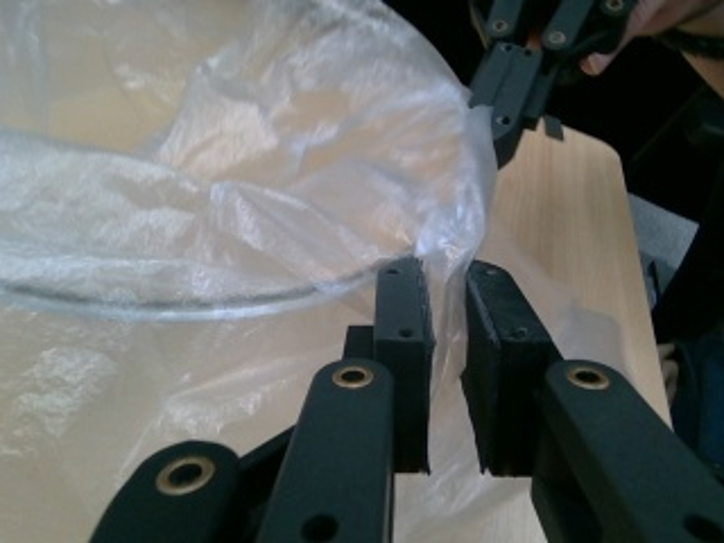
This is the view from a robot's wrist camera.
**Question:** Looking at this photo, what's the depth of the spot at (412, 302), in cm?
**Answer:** 10.0

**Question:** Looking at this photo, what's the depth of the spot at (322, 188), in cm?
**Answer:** 24.4

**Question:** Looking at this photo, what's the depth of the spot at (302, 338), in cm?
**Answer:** 27.2

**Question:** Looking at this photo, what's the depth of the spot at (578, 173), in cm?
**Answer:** 47.5

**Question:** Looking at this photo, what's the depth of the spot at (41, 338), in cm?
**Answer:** 24.9

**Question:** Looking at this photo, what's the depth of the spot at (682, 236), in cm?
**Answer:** 180.1

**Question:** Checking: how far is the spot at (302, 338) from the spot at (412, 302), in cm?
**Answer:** 18.0

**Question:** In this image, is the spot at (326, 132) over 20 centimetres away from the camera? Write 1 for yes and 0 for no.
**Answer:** 1

